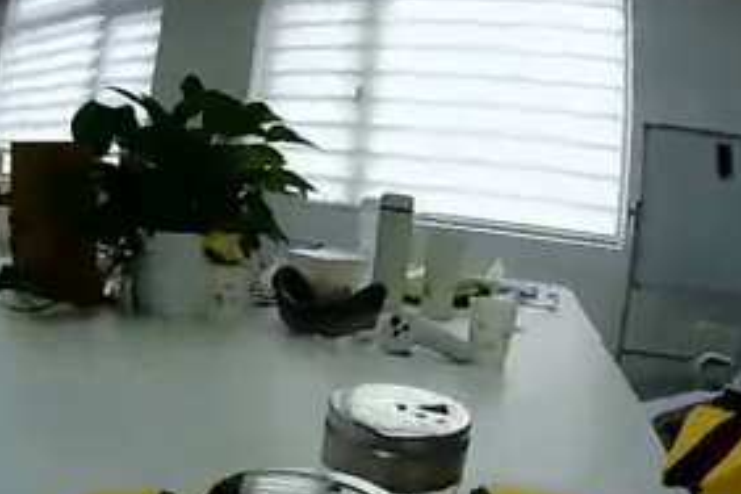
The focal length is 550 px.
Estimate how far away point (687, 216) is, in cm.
162.7
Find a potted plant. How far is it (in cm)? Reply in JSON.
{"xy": [190, 172], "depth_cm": 78.7}
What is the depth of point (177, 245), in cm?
77.0
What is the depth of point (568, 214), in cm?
208.7
